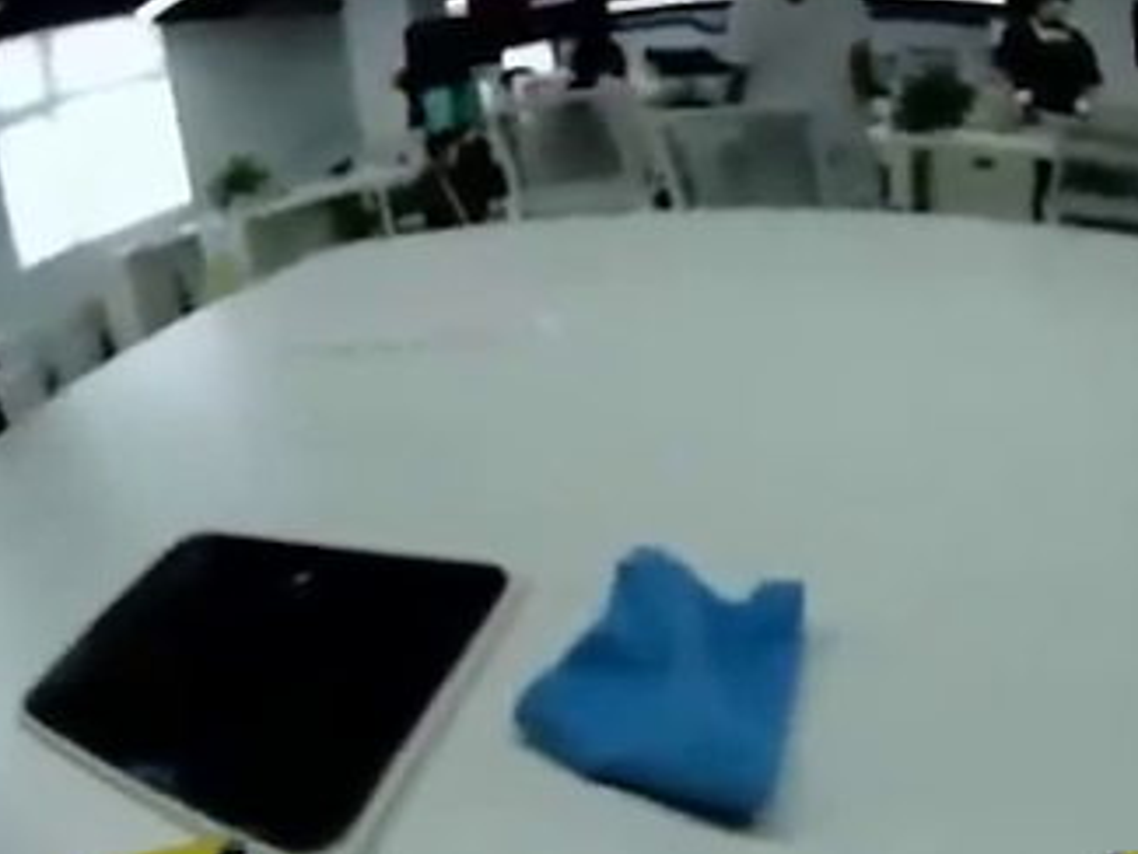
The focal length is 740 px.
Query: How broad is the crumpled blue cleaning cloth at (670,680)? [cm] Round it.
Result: It measures about 8 centimetres.
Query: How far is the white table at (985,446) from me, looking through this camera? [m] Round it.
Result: Roughly 0.39 metres.
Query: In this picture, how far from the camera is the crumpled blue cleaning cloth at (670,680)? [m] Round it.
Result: Looks like 0.24 metres.
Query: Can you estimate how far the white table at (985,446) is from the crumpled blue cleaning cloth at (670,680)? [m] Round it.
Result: About 0.25 metres apart.
